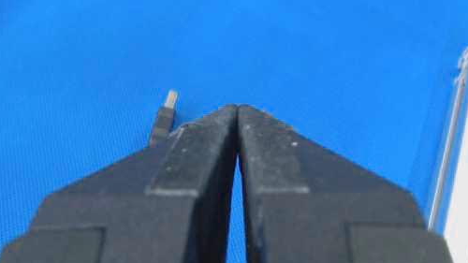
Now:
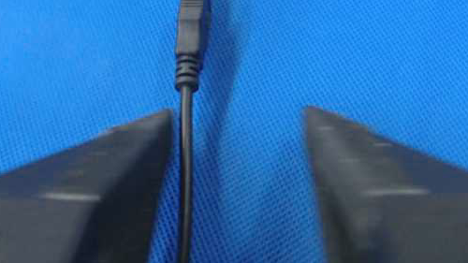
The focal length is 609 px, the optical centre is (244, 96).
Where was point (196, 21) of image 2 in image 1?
[164, 138]
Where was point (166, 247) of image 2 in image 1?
out of view
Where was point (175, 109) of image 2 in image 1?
hidden
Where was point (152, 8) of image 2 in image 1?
[129, 117]
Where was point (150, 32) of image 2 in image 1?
[124, 134]
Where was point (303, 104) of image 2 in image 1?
hidden
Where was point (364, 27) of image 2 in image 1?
hidden
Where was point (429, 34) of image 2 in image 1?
hidden
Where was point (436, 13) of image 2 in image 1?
hidden
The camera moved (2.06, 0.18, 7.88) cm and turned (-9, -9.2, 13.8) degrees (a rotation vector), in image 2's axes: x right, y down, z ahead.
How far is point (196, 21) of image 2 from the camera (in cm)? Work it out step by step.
Same point in image 1: (164, 138)
Lens distortion: small
With the camera's turn undone = (164, 138) rotated by (9, 9.2, -13.8) degrees = (262, 49)
Disparity in x = 262 - 196 = 66 px
Pixels from centre = 262 - 244 = 18 px
Depth = (focal length * move right - pixels from centre * move ahead) / disparity = (609 * 2.06 - 18 * 7.88) / 66 = (1254.54 - 141.84) / 66 = 1112.7 / 66 = 16.9 cm
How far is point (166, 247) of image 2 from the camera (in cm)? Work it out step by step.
Same point in image 1: out of view, so can't triangulate
Estimated depth ≈ 16.9 cm
